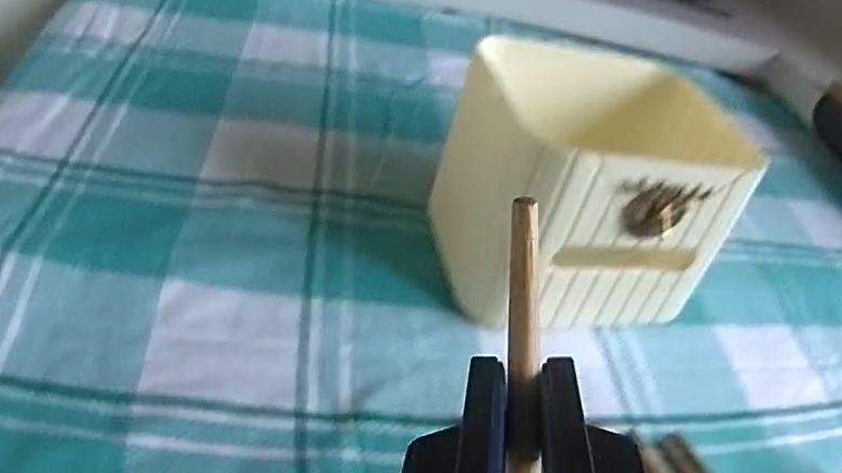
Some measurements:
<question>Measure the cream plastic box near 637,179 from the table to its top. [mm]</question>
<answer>124 millimeters</answer>
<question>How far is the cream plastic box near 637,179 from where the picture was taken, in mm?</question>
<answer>337 millimeters</answer>
